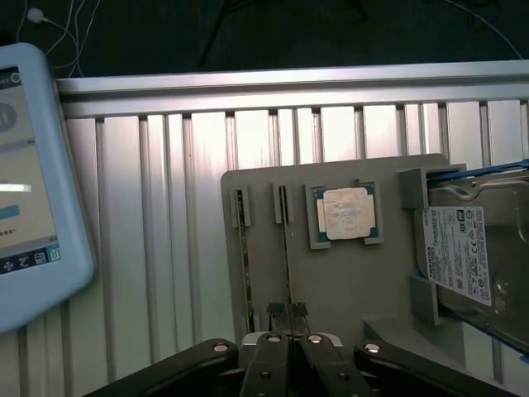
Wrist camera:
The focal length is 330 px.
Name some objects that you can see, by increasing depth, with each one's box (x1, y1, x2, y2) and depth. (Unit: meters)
silver hard drive: [424, 170, 529, 352]; 0.194 m
light blue tablet: [0, 43, 94, 333]; 0.260 m

